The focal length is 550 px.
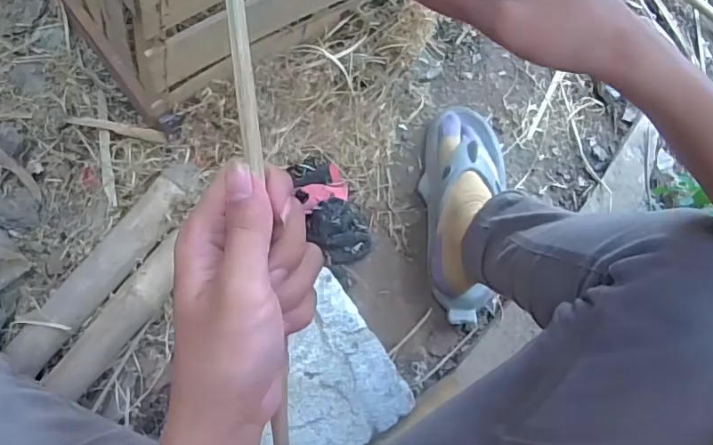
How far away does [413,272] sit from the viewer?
2.397 feet

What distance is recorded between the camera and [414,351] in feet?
2.318

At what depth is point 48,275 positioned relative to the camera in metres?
0.614

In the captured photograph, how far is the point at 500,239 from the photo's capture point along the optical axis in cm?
55.4

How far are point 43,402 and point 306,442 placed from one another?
0.331m

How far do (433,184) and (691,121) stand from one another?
49.8 centimetres

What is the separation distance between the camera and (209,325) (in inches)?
8.63

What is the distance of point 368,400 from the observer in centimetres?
57.9

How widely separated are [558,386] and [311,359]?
1.013 ft

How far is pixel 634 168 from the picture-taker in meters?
0.866

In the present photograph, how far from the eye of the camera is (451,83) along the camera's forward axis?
83.6cm

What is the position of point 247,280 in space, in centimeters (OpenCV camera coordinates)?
(-4.5, 2.3, 22.1)

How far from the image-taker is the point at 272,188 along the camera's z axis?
250 millimetres

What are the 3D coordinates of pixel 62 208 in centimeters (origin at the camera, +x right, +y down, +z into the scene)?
(-37.7, -2.9, 64.0)

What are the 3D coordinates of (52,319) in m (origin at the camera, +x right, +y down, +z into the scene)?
(-0.347, 0.103, 0.551)
